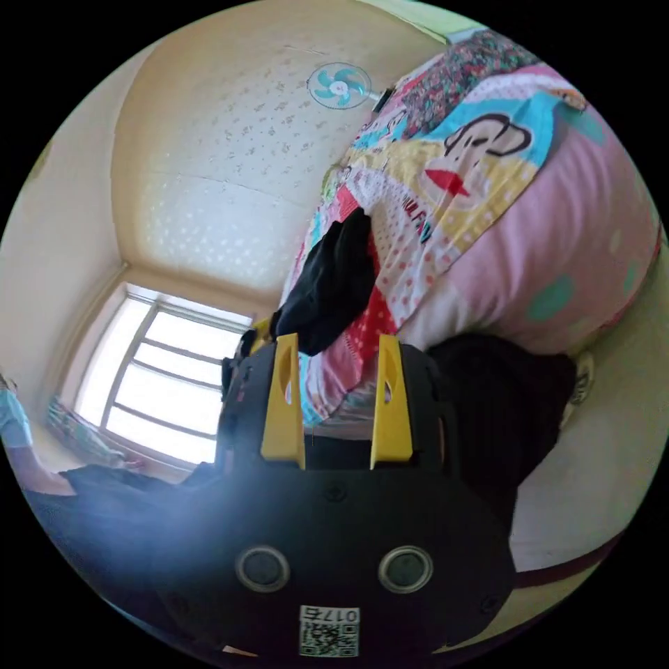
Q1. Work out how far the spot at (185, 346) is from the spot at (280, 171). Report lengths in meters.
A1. about 1.89 meters

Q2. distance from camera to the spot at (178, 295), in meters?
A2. about 1.75 meters

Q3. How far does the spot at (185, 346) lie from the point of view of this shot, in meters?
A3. about 1.75 meters

